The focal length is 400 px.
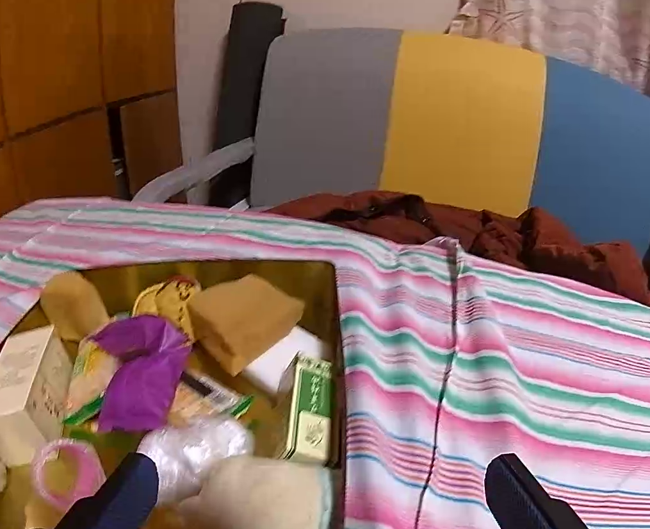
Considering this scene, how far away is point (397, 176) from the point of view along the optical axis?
974mm

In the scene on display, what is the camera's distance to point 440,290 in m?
0.40

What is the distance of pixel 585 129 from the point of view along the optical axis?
0.78 m

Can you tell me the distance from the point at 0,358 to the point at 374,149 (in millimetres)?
915

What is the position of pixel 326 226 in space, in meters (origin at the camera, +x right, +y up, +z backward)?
(0.003, 0.051, -0.526)

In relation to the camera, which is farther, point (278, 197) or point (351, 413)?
point (278, 197)

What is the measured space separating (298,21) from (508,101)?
71.7cm

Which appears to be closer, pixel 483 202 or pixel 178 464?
pixel 178 464

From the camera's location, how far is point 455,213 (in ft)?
2.91

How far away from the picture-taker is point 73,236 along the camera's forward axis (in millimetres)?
537

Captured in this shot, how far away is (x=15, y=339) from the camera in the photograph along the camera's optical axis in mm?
241

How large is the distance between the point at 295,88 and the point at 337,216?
1.671ft

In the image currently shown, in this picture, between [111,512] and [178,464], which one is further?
[178,464]

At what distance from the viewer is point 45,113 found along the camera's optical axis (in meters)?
0.85

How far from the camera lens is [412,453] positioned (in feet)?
0.74

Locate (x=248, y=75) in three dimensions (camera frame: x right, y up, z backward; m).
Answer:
(-0.230, 0.595, -1.114)

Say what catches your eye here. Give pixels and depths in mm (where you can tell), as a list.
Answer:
- striped desk (609, 377): 301 mm
- gold tin (332, 339)

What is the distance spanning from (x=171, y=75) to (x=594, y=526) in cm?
166.5
